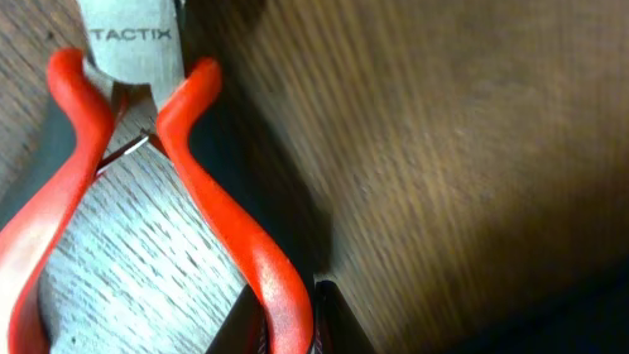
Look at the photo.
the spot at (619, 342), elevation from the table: 1.9 cm
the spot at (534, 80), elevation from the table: 0.0 cm
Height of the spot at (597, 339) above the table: 1.6 cm
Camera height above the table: 7.3 cm
